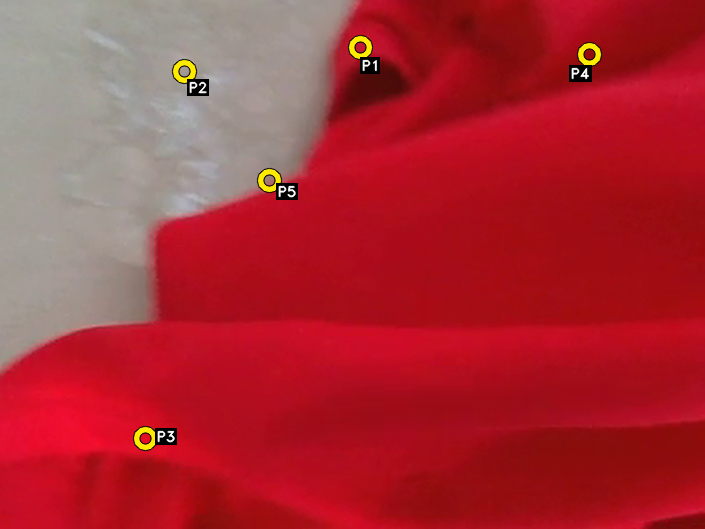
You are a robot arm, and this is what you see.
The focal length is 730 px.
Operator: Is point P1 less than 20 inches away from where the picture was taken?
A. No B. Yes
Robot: B. Yes
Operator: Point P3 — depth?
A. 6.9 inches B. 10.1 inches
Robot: A. 6.9 inches
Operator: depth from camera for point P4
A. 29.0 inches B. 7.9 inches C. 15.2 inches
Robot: B. 7.9 inches
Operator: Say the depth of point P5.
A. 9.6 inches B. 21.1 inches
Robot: A. 9.6 inches
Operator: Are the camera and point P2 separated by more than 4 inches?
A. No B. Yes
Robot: B. Yes
